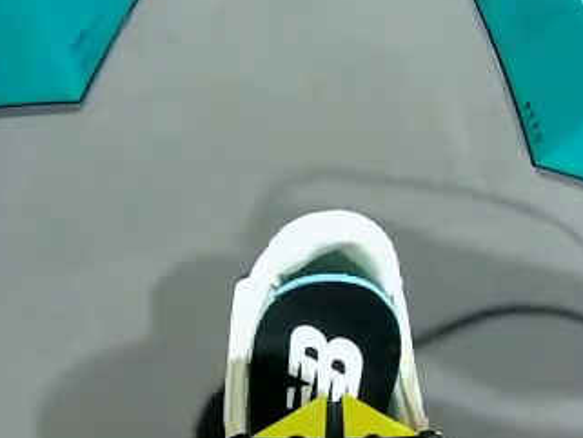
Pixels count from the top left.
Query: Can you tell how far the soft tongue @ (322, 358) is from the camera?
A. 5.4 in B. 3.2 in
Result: A
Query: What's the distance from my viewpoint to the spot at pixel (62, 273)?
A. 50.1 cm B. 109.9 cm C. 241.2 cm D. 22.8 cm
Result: D
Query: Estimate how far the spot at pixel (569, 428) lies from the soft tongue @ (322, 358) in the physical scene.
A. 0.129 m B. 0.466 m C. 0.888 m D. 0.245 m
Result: D
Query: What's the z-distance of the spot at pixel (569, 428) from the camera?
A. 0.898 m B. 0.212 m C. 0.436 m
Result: B
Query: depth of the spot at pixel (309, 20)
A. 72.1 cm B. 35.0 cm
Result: B
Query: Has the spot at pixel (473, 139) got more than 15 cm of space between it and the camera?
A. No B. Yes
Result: B
